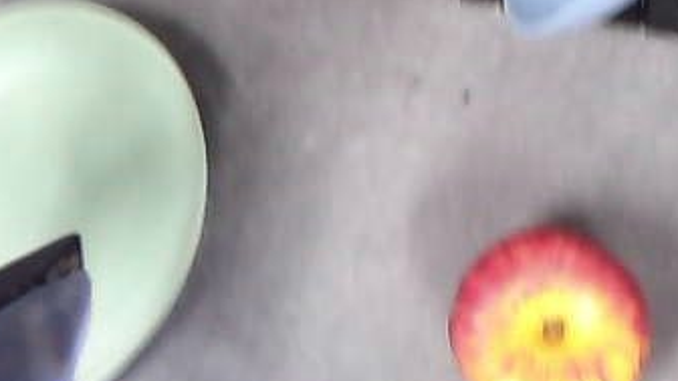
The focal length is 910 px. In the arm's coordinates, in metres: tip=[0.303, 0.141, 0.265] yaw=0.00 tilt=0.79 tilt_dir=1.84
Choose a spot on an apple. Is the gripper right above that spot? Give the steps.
Apple: pixel (551, 331)
Where the gripper would land: (552, 366)
Offset right in the picture ≈ 0.000 m
Offset up in the picture ≈ 0.011 m
Picture right, in the arm's axes = (cos(yaw), sin(yaw)) = (cos(0.00), sin(0.00)) = (1.000, 0.000)
Picture up, in the arm's axes = (-sin(yaw), cos(yaw)) = (0.000, 1.000)
Move = offset right * picture right + offset up * picture up = 0.000 * (1.000, 0.000) + 0.011 * (0.000, 1.000) = (0.000, 0.011) m
New position = tip + move = (0.303, 0.141) + (0.000, 0.011) = (0.303, 0.152) m
Length of the move = sqrt(0.000^2 + 0.011^2) = 0.011 m
Lined up (within 0.02 m)? 0.011 < 0.02, so yes
